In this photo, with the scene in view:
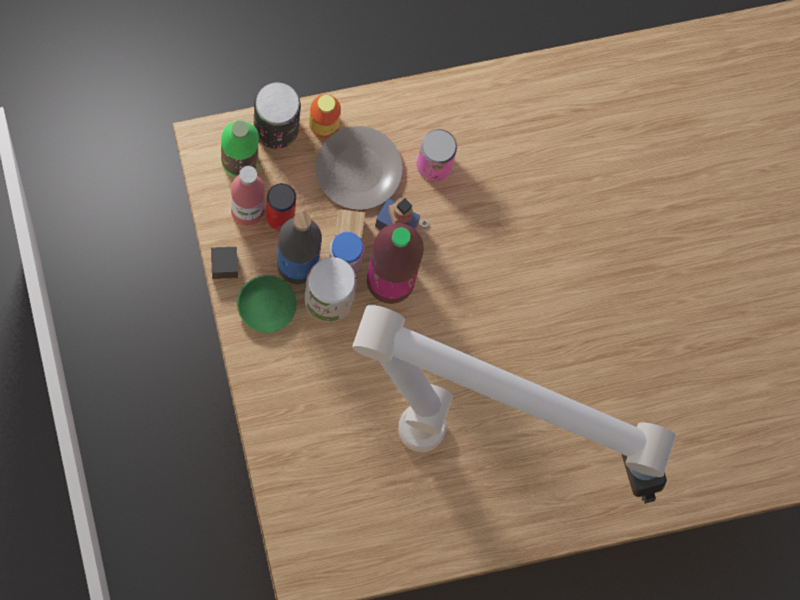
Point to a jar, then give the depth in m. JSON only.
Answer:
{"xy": [277, 115], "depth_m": 4.941}

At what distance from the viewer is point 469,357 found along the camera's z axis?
4.42 metres

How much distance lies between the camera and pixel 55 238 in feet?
18.69

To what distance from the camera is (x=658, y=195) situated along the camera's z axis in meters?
5.11

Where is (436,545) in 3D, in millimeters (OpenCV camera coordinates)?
(65, 437, 4927)

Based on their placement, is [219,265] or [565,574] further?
[565,574]

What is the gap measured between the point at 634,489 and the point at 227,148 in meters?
0.96

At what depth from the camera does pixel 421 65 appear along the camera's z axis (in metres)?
5.83

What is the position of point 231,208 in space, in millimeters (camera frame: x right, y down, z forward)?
(-305, -166, 5009)

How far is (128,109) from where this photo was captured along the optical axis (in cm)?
577.2

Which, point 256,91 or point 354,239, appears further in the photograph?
point 256,91

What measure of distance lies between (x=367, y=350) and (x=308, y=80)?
5.055 ft

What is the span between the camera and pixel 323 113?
5.00 meters

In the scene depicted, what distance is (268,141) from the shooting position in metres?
5.04

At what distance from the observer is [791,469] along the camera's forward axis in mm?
5000

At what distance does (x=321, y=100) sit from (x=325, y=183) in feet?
0.54

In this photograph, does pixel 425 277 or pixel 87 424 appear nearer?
pixel 425 277

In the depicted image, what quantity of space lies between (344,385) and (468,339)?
24.1cm
